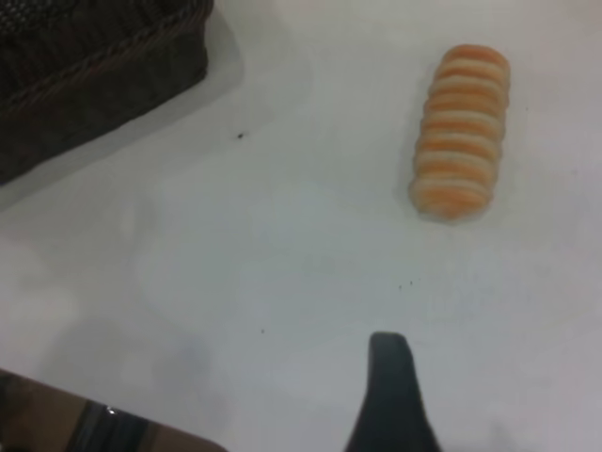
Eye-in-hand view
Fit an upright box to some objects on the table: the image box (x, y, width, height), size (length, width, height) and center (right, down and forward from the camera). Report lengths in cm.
- brown bread roll: [410, 45, 100, 175], [13.6, 6.0, 4.6], [12.5, -7.0, 45.3] cm

